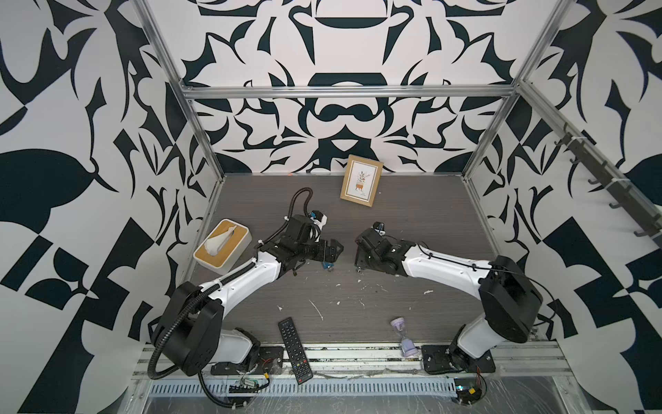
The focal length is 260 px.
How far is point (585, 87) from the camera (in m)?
0.713
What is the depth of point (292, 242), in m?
0.669
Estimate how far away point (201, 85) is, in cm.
94.8
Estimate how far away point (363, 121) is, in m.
1.077
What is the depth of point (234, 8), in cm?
77.3
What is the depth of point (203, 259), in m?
0.896
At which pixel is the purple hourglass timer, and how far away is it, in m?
(409, 350), 0.747 m
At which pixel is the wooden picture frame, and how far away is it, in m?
(361, 179), 1.097 m
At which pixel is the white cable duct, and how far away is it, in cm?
(177, 387), 71.4 cm
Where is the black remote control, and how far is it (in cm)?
(301, 369), 73.0 cm
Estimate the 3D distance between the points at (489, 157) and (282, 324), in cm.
106.8
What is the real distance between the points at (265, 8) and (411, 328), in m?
1.061
